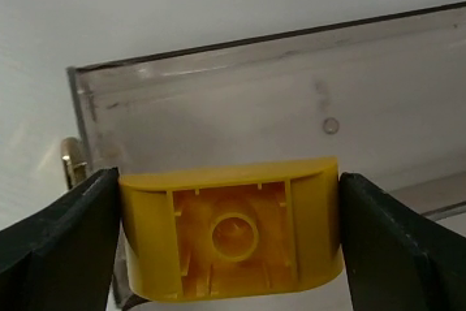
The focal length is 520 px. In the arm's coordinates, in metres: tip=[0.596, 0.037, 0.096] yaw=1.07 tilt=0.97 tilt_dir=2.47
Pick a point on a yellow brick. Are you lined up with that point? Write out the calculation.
Yellow brick: pixel (233, 230)
Where the gripper would land, going straight down: (228, 182)
Error right in the picture ≈ -0.003 m
Error up in the picture ≈ -0.011 m
Picture right, in the arm's axes = (cos(yaw), sin(yaw)) = (cos(1.07), sin(1.07)) = (0.480, 0.877)
Picture up, in the arm's axes = (-sin(yaw), cos(yaw)) = (-0.877, 0.480)
Move = error right × picture right + error up × picture up = -0.003 × (0.480, 0.877) + (-0.011) × (-0.877, 0.480) = (0.008, -0.008) m
New position = tip + move = (0.596, 0.037) + (0.008, -0.008) = (0.604, 0.029) m
Distance to move = √(0.008² + (-0.008)²) = 0.011 m
Lined up (within 0.02 m)? 0.011 < 0.02, so yes
